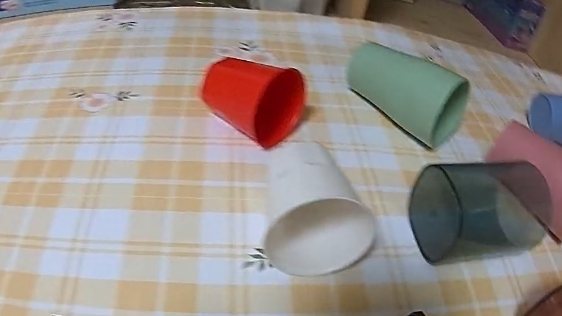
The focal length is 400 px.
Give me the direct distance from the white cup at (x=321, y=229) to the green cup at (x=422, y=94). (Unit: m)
0.162 m

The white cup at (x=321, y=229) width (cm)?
5.5 cm

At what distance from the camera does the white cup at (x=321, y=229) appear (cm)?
22.5 cm

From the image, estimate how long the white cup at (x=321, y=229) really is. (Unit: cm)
8.1 cm

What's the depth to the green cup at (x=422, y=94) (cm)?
29.4 cm

